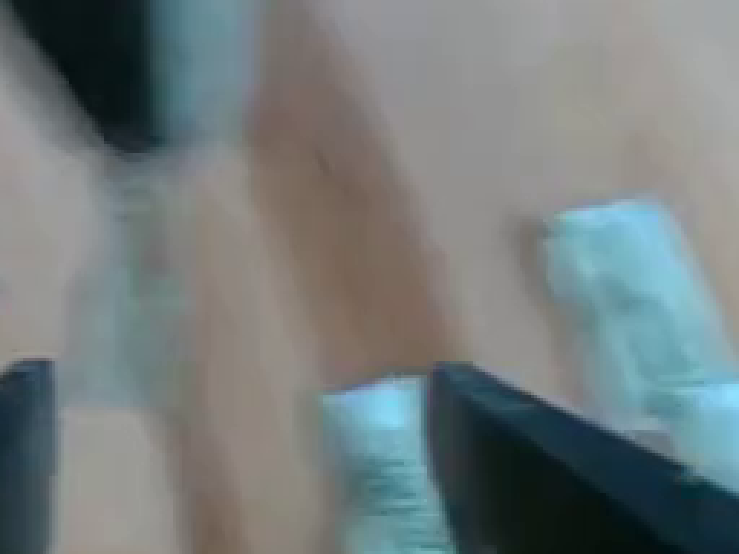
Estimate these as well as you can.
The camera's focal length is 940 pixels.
(1) Camera distance of point [396, 148]? Measure in inches. Return JSON.
Solution: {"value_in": 11.2}
(2) Find the difference in distance from the camera, point [471, 27] versus point [59, 503]. Measure in inches. Return JSON.
Solution: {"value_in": 2.1}
(3) If I'm looking through this camera, how far away is point [463, 284]? Measure in inches. Return JSON.
Solution: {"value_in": 10.8}
(4) What distance is there between point [396, 148] and point [437, 102]? Measure in inches. Return JSON.
Solution: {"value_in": 0.8}
(5) At what distance from the camera does point [356, 304] appear? Measure in inches. Return JSON.
Solution: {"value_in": 10.6}
(6) What's the camera's distance to point [437, 102]? Measure in inches. Return JSON.
Solution: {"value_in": 11.4}
